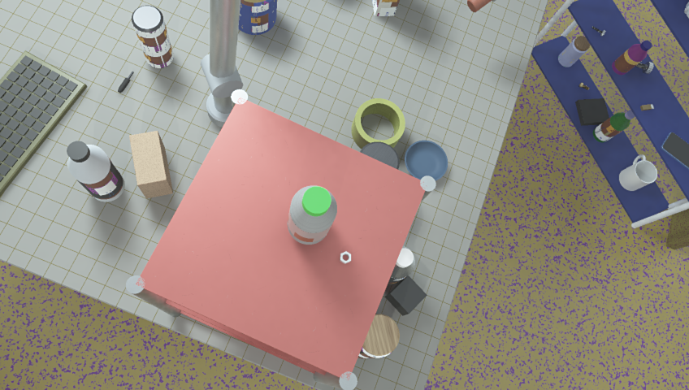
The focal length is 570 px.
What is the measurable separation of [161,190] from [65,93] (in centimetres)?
26.1

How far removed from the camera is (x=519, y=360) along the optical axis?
1.850 metres

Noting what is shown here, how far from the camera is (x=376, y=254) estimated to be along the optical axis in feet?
2.331

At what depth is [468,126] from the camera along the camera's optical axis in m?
1.163

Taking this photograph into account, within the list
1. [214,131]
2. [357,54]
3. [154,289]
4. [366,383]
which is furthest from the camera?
[357,54]

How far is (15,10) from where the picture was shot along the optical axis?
1.095m

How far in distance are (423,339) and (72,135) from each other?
73.6 centimetres

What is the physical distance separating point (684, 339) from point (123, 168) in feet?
6.187

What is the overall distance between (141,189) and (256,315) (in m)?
0.420

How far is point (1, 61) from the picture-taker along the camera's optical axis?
106.3 centimetres

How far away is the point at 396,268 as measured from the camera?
0.948 m

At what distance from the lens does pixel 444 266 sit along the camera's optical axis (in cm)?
107.2

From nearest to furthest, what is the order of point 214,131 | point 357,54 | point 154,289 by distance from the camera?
point 154,289, point 214,131, point 357,54

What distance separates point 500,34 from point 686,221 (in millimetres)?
1206

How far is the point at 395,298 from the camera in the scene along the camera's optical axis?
3.260ft

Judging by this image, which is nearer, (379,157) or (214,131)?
(379,157)

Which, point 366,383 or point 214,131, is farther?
point 214,131

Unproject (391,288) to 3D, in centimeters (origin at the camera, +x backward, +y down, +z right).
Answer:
(-104.5, 17.1, 8.5)

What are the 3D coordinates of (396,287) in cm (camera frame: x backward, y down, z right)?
(-100.0, 16.1, 9.2)

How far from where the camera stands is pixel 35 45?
1081mm

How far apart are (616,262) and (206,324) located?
5.134 ft

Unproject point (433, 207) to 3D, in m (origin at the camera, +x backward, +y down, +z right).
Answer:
(-1.102, 0.024, 0.171)

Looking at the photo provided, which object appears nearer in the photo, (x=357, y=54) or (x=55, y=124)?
(x=55, y=124)
